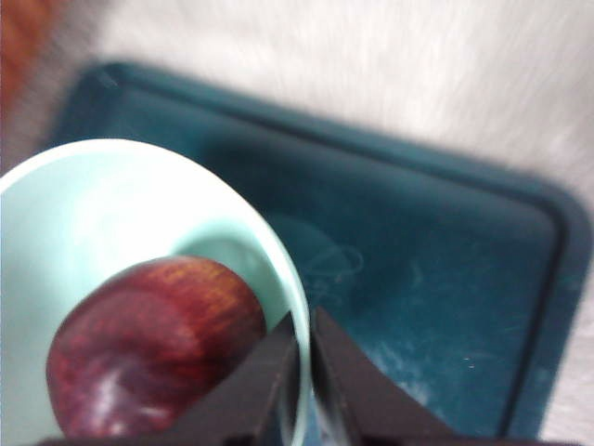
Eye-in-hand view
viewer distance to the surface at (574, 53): 194 mm
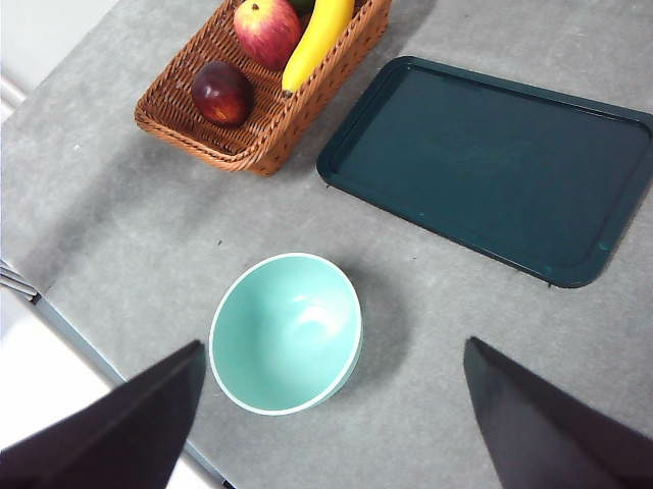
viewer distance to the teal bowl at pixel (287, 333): 386 mm
